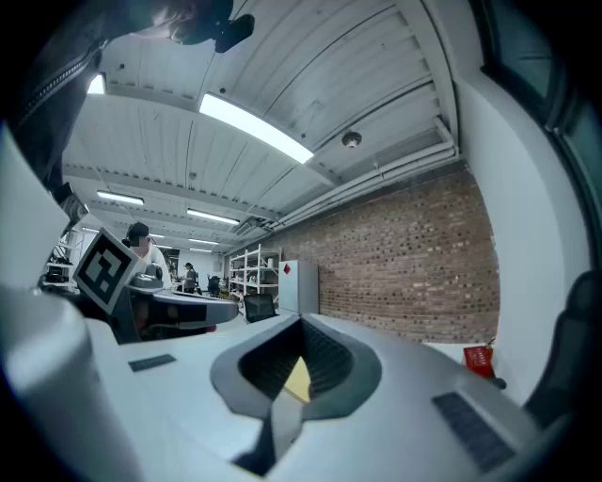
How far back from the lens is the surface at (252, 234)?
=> 4.28 meters.
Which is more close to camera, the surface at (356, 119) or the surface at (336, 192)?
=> The surface at (356, 119).
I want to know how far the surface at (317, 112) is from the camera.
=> 1.15 meters.
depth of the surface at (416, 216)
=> 1.53 meters.
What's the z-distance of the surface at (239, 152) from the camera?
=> 1.63 meters.
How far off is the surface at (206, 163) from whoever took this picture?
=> 1.71 meters.
